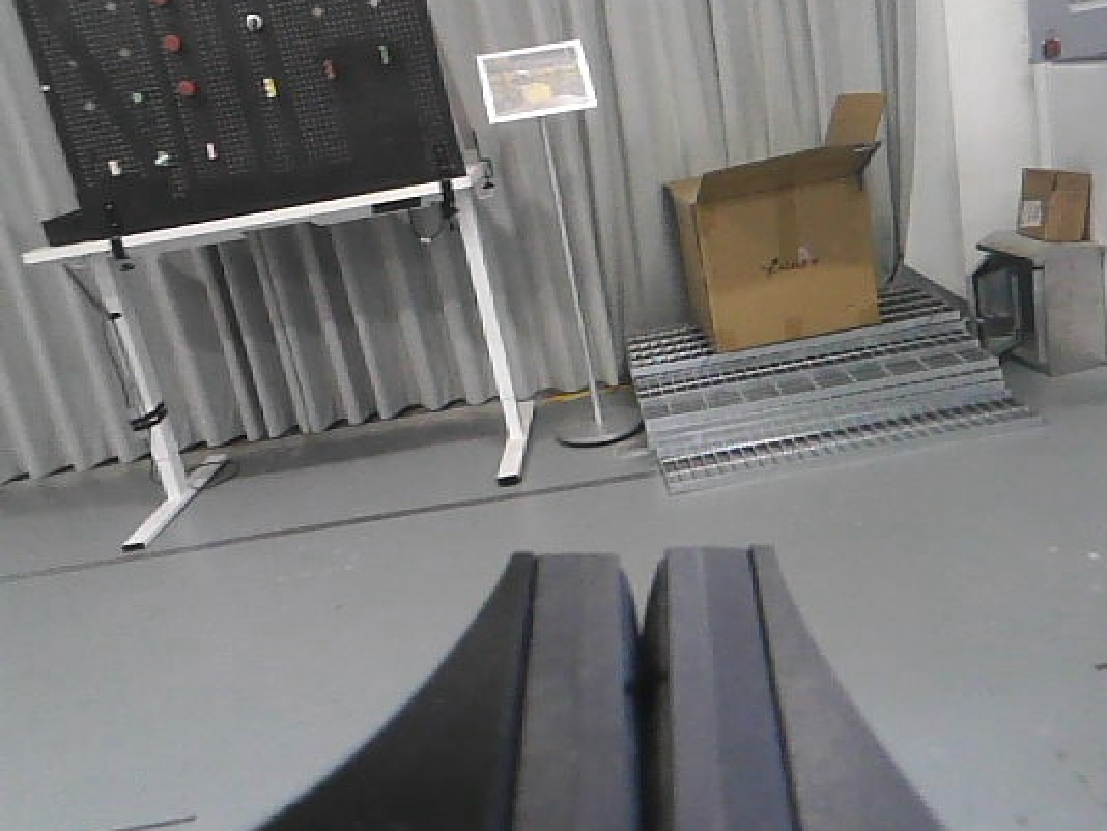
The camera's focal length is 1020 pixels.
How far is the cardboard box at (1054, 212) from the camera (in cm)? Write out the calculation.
True size ≈ 19.5 cm
Opposite edges: (1054, 170), (1054, 241)
Size in the image = 241 - 170 = 71 px
Distance = focal length * true size / size in the image = 1020 * 19.5 / 71 = 280.1 cm
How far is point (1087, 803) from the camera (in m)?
1.38
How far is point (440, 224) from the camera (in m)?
3.20
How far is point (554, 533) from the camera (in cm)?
245.9
